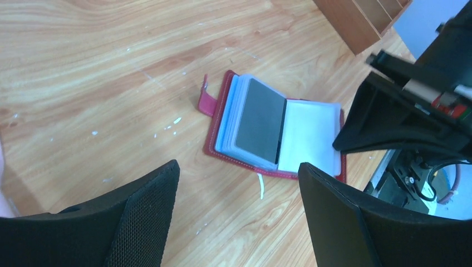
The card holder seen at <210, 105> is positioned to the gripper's left.
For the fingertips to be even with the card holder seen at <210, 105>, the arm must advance 104 millimeters.
